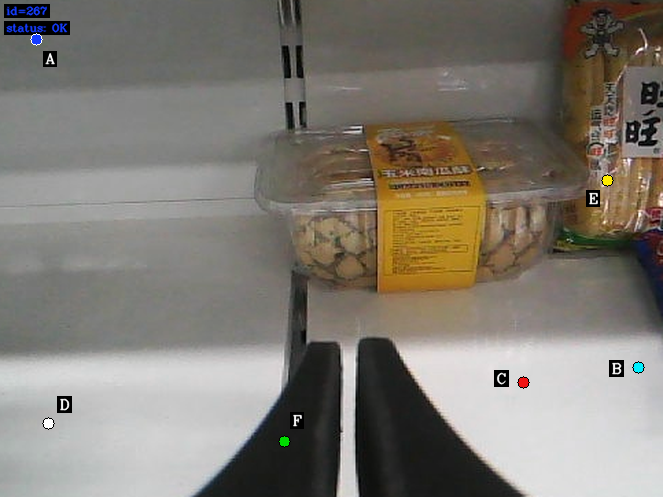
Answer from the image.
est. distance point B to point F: 39.9 centimeters
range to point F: 8.4 centimeters
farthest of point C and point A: point A
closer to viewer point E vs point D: point D
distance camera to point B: 42.7 centimeters
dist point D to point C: 28.8 centimeters
